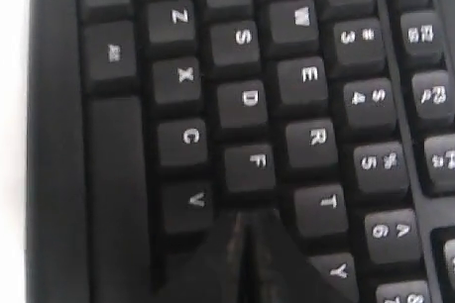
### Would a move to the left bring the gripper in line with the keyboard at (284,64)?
no

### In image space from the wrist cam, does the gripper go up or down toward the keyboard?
Up, toward the keyboard.

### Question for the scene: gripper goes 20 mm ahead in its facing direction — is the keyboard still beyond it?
yes

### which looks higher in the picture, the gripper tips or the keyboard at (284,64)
In the picture, the keyboard at (284,64) appears higher than the gripper tips.

